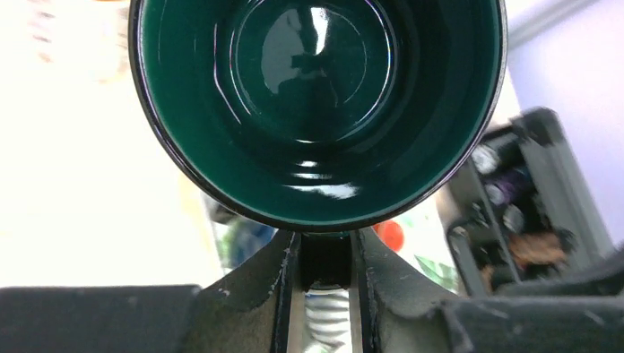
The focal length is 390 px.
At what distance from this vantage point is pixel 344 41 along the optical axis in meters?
0.13

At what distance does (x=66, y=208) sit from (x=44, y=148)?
0.178 feet

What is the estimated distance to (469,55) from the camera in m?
0.10

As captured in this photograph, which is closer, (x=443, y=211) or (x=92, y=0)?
(x=92, y=0)

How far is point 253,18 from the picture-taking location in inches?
4.82

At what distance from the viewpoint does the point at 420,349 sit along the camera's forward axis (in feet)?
0.17

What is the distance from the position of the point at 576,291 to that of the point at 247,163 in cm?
26.8

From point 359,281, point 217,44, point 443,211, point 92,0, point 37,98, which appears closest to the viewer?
point 359,281

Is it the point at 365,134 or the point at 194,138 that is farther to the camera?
the point at 365,134

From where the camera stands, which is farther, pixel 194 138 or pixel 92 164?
pixel 92 164

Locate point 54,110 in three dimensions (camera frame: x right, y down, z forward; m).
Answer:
(-0.224, -0.057, 0.342)

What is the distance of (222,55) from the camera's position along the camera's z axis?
12.0 cm

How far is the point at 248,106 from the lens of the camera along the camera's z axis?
12.7 cm

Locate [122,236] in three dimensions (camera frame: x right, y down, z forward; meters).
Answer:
(-0.165, 0.053, 0.343)

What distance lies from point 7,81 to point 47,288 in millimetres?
385

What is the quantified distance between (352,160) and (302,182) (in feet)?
0.06

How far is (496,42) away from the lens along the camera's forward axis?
96 millimetres

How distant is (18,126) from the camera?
0.33 m

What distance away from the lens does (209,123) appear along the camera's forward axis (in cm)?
11.2

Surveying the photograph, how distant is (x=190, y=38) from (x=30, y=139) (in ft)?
0.97

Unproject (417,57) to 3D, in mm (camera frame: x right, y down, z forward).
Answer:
(34, -38, 122)

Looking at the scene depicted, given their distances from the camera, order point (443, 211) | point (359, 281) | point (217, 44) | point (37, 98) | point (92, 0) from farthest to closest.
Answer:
point (443, 211)
point (37, 98)
point (92, 0)
point (217, 44)
point (359, 281)

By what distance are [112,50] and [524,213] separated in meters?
0.56
